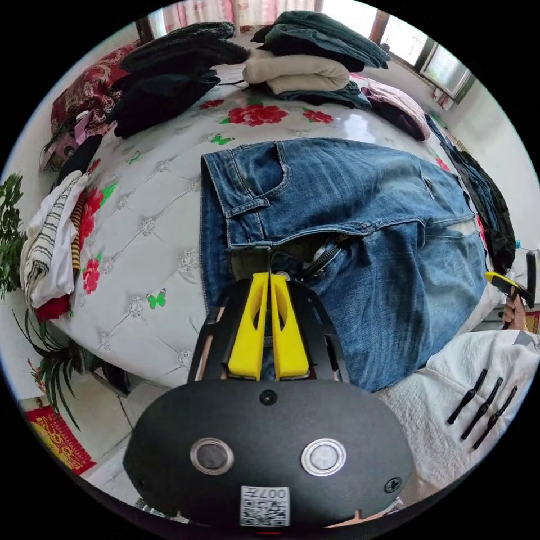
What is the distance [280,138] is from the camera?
24.8 cm

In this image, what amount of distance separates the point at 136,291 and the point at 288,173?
28.8 centimetres

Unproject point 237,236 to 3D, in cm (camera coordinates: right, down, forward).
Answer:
(-4.3, -4.7, 19.4)

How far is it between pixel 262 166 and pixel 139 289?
0.266 metres

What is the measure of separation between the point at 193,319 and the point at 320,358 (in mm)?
175

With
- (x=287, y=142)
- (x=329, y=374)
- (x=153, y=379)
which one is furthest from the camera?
(x=287, y=142)

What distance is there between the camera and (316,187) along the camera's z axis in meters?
0.194

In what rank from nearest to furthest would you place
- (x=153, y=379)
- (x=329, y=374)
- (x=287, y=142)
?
(x=329, y=374)
(x=153, y=379)
(x=287, y=142)

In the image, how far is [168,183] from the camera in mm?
222

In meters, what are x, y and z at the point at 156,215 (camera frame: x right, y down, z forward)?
(-0.192, -0.098, 0.212)

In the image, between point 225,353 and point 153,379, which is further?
point 153,379

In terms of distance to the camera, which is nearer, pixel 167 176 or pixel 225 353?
pixel 225 353

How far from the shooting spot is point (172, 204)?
21.6 cm

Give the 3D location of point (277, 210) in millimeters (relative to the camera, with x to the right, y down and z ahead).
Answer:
(8, -83, 196)

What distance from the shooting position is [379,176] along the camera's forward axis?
0.680 feet

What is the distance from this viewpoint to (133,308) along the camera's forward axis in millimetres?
181

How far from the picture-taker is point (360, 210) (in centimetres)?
20.0

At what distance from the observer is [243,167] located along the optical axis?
0.202m

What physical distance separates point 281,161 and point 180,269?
222mm

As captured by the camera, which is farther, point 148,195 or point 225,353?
point 148,195

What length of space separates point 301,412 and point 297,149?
314 millimetres

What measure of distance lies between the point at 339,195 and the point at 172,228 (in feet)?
0.819

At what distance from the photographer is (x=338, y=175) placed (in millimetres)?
197
